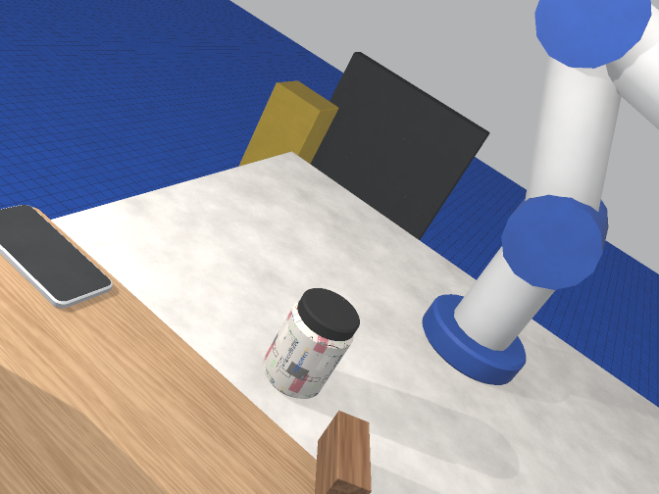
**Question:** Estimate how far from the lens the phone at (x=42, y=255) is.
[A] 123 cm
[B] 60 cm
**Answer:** B

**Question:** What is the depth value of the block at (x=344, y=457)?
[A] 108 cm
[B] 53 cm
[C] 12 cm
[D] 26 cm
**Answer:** B

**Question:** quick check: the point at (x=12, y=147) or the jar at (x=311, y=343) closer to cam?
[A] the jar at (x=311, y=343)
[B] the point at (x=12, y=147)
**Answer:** A

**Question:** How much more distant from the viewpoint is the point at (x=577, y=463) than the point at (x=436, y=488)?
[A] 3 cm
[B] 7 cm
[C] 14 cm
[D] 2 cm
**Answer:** C

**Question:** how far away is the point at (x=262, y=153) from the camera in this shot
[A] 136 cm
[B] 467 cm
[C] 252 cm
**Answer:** C

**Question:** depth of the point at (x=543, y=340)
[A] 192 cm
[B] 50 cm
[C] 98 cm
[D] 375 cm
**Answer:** C

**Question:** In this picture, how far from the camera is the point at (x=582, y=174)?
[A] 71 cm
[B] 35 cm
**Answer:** A

